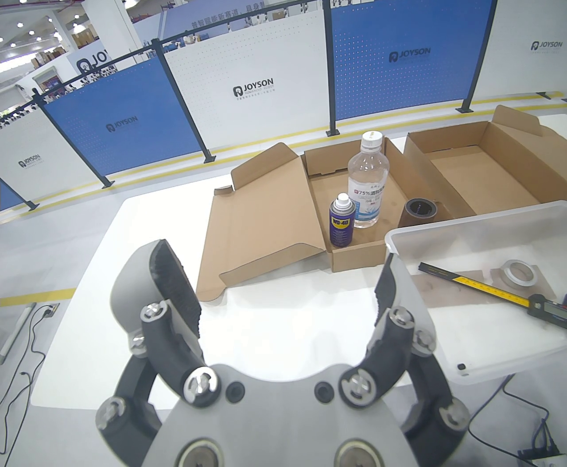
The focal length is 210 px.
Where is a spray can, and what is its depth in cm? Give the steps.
Position in the image: (341, 213)
Edges: (329, 220), (353, 220)
Size in pixels = 353 - 329 = 24 px
Actual size: about 4.0 cm
Distance = focal length * actual size / size in pixels = 210 * 4.0 / 24 = 35.0 cm
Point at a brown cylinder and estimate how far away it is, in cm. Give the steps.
Position in the image: (418, 211)
Edges: (402, 213), (436, 209)
Size in pixels = sqrt((436 - 402)^2 + (213 - 209)^2) = 34 px
Actual size: about 5.5 cm
Distance = focal length * actual size / size in pixels = 210 * 5.5 / 34 = 34.0 cm
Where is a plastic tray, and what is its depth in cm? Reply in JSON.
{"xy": [497, 339], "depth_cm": 27.4}
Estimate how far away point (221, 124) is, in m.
2.318
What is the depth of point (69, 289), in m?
1.621
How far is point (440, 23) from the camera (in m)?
1.614
